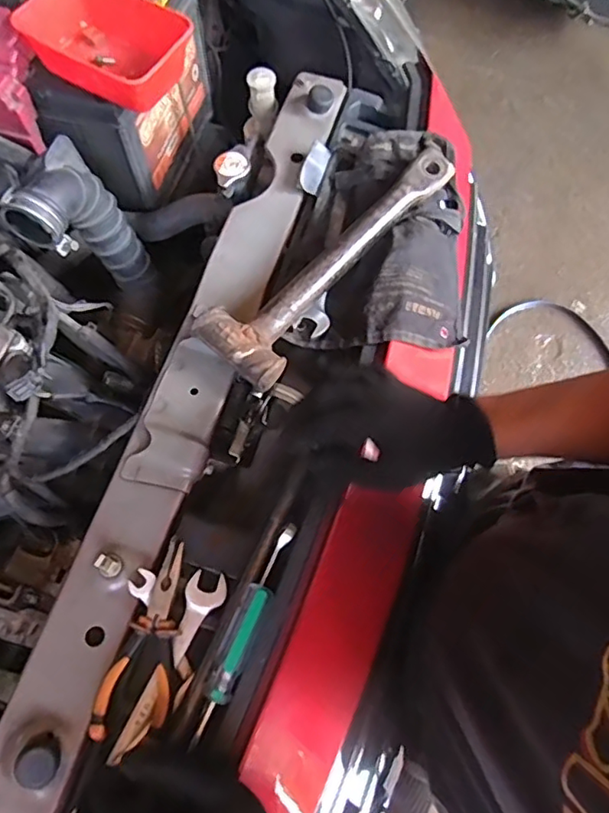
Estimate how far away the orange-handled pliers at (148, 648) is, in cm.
45.7
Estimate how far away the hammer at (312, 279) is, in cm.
59.7
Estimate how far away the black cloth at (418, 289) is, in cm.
61.2
